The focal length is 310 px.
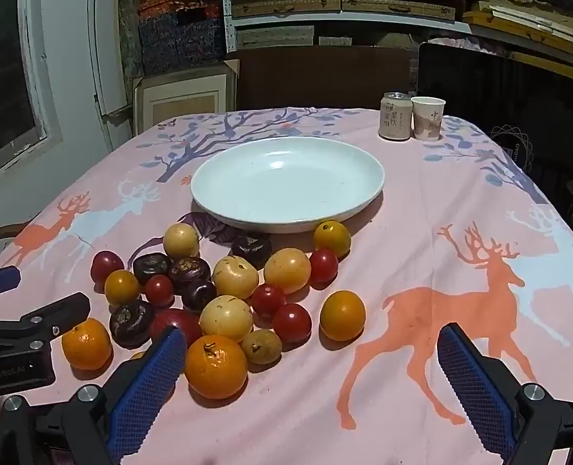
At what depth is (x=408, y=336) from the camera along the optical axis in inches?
8.80

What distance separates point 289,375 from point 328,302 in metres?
0.064

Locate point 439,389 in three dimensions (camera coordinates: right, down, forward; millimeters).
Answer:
(108, 114, 184)

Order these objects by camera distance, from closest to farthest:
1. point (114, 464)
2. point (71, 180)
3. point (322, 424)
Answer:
point (114, 464) < point (322, 424) < point (71, 180)

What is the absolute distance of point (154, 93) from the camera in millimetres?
1506

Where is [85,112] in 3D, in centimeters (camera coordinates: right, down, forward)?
(-106.3, -62.6, 129.9)

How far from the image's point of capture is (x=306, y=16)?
1.215 m

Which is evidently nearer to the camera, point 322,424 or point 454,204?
point 322,424

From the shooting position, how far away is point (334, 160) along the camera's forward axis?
0.479 m

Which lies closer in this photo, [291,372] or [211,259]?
[291,372]

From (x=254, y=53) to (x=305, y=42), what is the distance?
0.251 metres

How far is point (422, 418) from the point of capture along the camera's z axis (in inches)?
6.65

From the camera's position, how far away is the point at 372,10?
1125 millimetres

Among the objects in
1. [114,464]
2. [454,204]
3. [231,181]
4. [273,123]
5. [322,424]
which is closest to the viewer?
[114,464]

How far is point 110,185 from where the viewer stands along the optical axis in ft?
1.607

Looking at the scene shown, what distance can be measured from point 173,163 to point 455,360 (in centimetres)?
56.8

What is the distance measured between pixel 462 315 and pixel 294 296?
0.153 metres

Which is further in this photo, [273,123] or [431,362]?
[273,123]

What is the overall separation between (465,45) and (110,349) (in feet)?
5.418

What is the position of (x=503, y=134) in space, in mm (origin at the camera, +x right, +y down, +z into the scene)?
(1012, -476, 1162)

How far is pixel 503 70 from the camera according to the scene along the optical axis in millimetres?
1010

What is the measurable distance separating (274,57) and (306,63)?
16.0 centimetres

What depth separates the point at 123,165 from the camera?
1.856 ft
